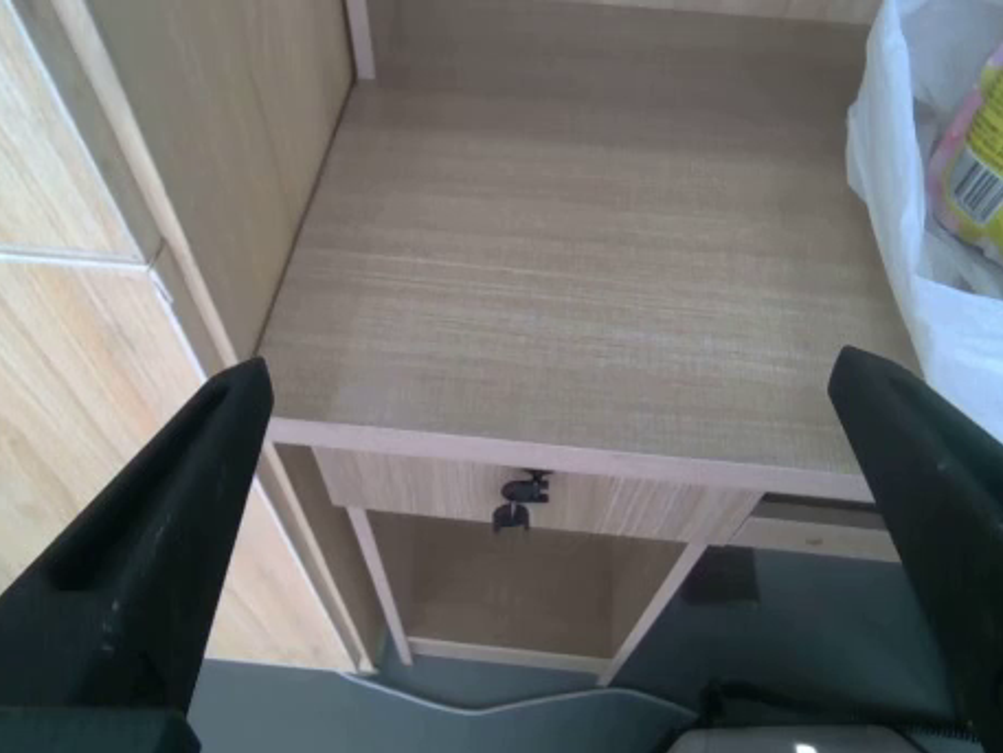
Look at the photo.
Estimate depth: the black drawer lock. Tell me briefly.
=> Roughly 44.1 centimetres from the viewpoint.
